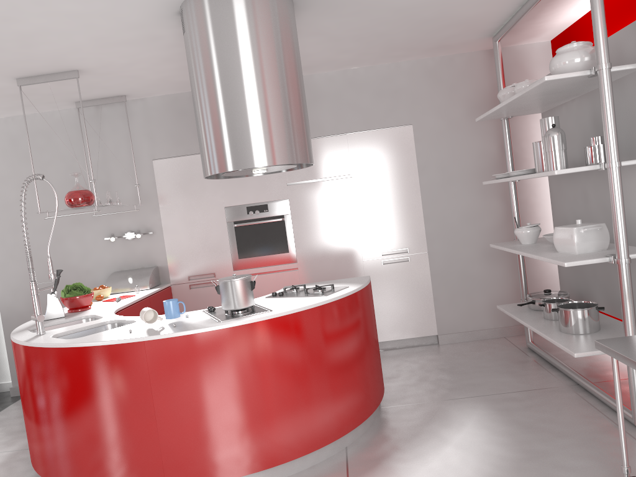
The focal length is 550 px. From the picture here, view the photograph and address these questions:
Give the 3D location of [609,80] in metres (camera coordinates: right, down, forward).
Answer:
(1.50, -0.82, 2.84)

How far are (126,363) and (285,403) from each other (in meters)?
0.83

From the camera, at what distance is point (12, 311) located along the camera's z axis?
519cm

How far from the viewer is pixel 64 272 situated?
516cm

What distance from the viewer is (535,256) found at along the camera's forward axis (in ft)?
11.4

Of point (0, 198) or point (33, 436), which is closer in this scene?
point (33, 436)

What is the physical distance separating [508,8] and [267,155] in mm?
2190

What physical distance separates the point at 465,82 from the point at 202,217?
8.80 feet

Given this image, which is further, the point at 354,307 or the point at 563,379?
the point at 563,379

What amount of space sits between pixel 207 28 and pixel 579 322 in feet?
9.07

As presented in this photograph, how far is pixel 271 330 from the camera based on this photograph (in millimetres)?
2862

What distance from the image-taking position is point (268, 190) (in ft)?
16.6

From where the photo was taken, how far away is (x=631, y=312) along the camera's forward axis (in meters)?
2.91

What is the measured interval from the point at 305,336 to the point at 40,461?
1.66 meters

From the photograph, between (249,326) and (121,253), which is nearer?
(249,326)

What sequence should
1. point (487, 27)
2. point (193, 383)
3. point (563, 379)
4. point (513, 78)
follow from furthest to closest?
1. point (513, 78)
2. point (487, 27)
3. point (563, 379)
4. point (193, 383)

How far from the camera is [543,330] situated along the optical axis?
3.60m

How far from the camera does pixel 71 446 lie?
2.88 metres

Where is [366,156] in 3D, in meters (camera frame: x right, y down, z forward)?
(0.44, -0.75, 5.01)

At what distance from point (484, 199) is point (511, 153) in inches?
23.7

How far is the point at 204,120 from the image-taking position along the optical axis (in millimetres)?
2985

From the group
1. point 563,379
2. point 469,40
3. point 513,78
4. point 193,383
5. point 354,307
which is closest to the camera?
point 193,383

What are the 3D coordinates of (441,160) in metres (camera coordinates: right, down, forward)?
(1.12, -0.71, 4.99)
